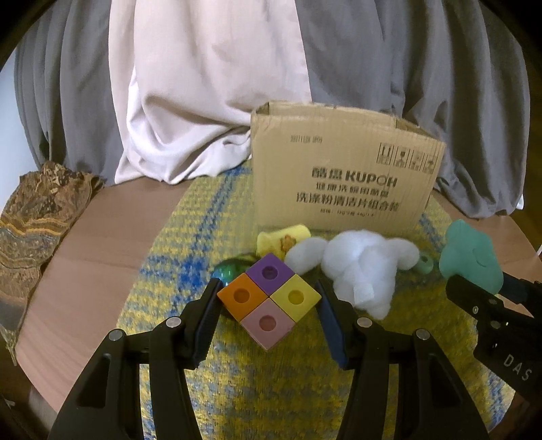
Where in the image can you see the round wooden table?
[85, 257]

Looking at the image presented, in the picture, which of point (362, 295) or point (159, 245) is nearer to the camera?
point (362, 295)

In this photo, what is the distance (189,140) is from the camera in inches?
15.13

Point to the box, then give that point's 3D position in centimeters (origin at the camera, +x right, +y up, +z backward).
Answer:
(346, 176), at (8.5, 5.9, -21.5)

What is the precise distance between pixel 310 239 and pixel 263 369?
13.3 centimetres

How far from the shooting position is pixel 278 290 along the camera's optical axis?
103mm

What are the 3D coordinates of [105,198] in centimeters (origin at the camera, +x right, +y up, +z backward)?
(-40.8, 7.8, -40.1)

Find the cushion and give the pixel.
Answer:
(469, 256)

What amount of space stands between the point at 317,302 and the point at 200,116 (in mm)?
422

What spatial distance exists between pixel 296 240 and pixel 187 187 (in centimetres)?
27.9

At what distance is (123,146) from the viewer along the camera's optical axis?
424 mm

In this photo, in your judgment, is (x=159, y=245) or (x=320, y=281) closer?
(x=320, y=281)

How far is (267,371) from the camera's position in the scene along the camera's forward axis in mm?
147

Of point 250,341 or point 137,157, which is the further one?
point 137,157

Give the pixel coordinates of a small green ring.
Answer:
(424, 264)

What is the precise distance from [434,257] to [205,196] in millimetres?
388

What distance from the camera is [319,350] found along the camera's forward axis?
0.159 metres

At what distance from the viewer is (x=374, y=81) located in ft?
1.017

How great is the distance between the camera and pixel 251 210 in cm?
32.0

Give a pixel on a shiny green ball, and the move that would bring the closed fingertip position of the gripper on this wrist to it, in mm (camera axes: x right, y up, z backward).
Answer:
[230, 267], offset (-31, 4, -34)

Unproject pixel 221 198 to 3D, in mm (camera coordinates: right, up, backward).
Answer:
(-82, 53, -349)

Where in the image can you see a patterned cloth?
(34, 220)

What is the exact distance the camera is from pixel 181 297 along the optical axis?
205 mm
